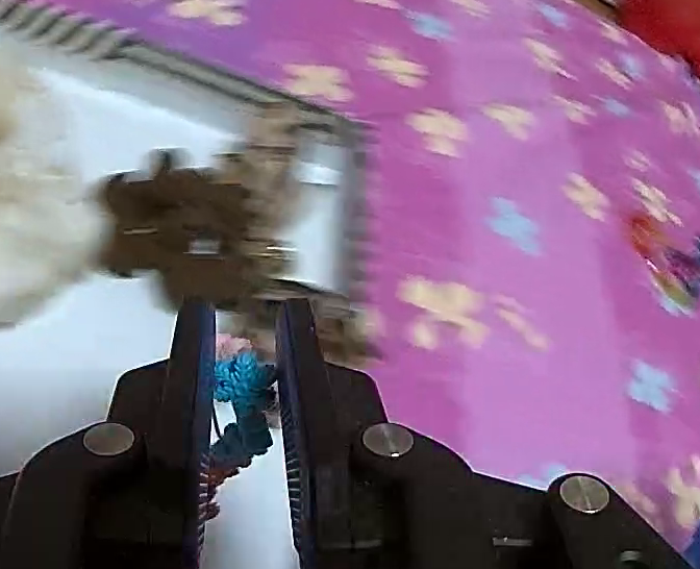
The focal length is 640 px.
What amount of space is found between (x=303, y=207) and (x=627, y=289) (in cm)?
23.1

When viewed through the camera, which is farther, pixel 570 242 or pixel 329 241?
pixel 570 242

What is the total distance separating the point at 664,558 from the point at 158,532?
2.37 inches

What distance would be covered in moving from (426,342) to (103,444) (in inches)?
9.15

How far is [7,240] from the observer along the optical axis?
7.96 inches

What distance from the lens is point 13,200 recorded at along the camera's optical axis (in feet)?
0.684

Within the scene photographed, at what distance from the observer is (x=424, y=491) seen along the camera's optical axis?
77 mm

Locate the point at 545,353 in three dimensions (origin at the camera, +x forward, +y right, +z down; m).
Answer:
(0.332, 0.105, 0.039)

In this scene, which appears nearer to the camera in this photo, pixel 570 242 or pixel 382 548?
pixel 382 548

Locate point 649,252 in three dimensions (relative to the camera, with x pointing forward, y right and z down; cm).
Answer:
(43.7, 22.2, -1.5)

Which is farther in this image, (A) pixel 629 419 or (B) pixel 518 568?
(A) pixel 629 419

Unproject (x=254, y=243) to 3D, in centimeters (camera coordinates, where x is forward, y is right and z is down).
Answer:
(26.0, -3.9, -1.7)

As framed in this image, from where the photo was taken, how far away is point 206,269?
0.248m

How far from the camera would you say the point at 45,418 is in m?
0.202

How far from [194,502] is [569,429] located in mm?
275

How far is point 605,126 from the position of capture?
51.7cm

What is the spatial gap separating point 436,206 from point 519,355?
9.6 centimetres

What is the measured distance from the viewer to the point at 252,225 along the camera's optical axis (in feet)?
0.858

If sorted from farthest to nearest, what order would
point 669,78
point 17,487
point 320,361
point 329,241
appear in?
point 669,78, point 329,241, point 320,361, point 17,487

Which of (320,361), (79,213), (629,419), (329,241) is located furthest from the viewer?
(629,419)

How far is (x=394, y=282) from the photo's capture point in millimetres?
312

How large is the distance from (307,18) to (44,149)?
24.5 centimetres

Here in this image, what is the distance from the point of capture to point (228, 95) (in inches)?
11.66
